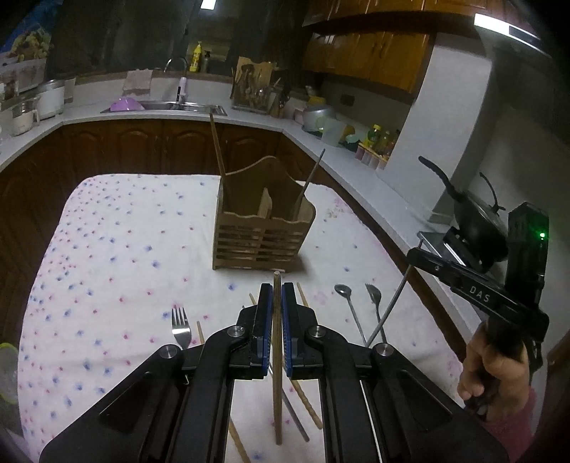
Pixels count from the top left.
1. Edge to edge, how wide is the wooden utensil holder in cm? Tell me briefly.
Approximately 15 centimeters.
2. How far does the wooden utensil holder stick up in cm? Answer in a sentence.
It's 16 centimeters tall.
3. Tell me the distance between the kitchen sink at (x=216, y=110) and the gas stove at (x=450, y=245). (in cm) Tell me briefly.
Around 151 centimeters.
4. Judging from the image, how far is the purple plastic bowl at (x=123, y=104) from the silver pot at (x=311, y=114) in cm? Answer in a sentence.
I get 123 centimeters.
